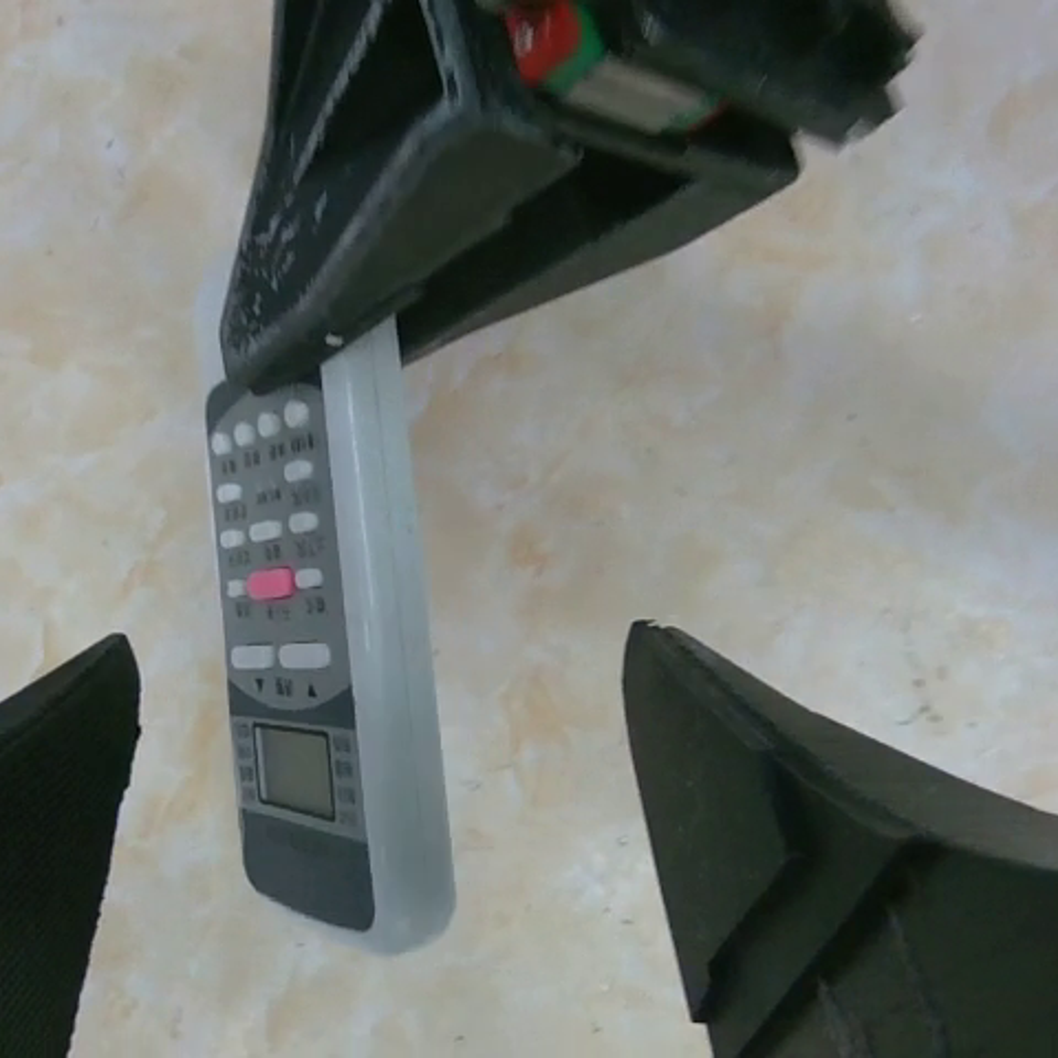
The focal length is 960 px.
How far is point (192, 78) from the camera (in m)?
0.331
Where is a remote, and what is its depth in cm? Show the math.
Location: (336, 759)
Edge pixels: (299, 383), (354, 942)
Size in the image = √((354 − 299)² + (942 − 383)²) = 562 px
Actual size ≈ 9.5 cm
Depth = focal length × actual size / size in the image = 960 × 9.5 / 562 = 16.2 cm
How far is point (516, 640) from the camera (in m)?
0.288
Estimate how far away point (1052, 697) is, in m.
0.266
